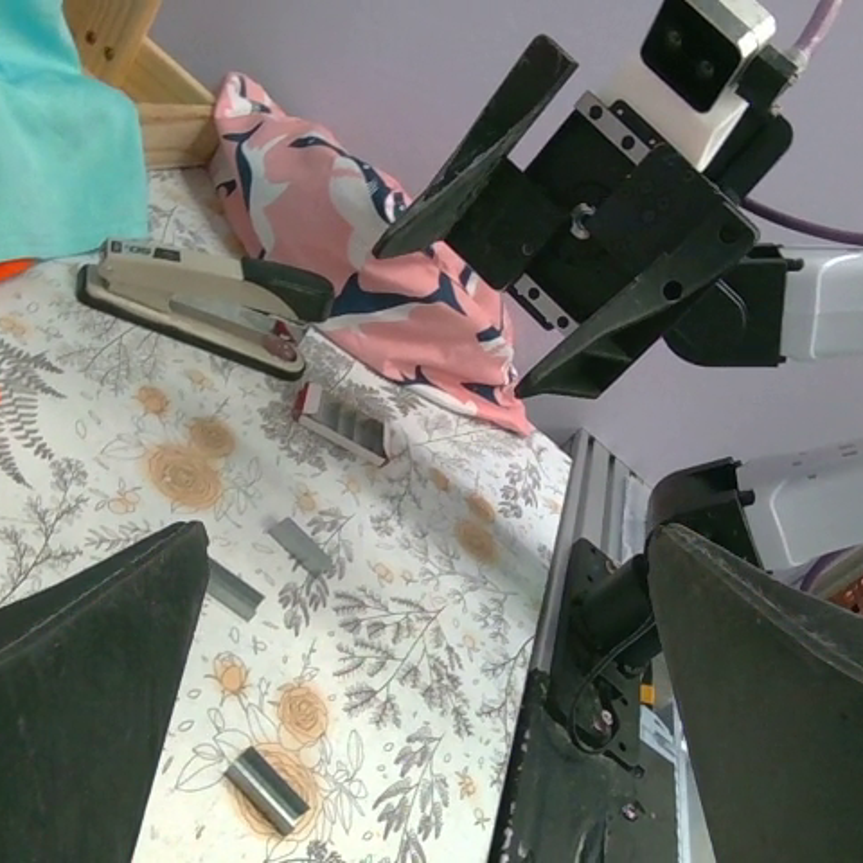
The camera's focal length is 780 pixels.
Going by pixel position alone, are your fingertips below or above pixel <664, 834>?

above

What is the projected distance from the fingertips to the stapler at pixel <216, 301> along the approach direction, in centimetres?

roughly 30.9 centimetres

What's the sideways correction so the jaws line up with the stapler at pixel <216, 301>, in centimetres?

left by 14.4 centimetres

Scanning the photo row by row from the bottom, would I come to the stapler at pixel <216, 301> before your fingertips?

no

